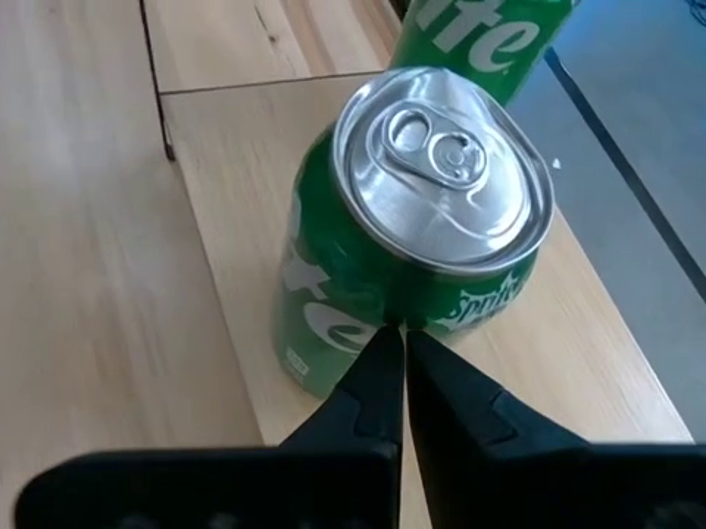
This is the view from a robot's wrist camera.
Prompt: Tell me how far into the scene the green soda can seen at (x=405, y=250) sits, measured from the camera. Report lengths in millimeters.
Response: 103 millimeters

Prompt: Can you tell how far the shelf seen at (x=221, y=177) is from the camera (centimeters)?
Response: 23.7 centimeters

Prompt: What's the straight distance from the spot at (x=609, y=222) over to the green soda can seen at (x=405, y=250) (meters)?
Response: 1.668 meters

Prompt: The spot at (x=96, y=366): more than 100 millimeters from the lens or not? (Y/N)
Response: Y

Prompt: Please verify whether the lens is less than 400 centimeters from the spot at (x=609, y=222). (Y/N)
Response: Y

